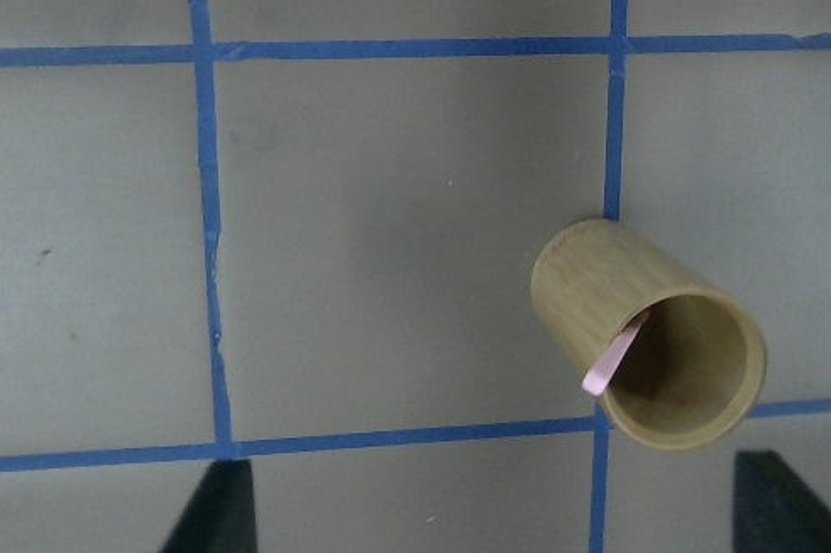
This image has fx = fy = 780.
Input: Is the chopstick at <615, 355> still farther away than 17 inches along the line the tool tip is pointing? Answer yes or no.
Output: No.
Input: Is the chopstick at <615, 355> sitting left or right of the fingertips?
Output: right
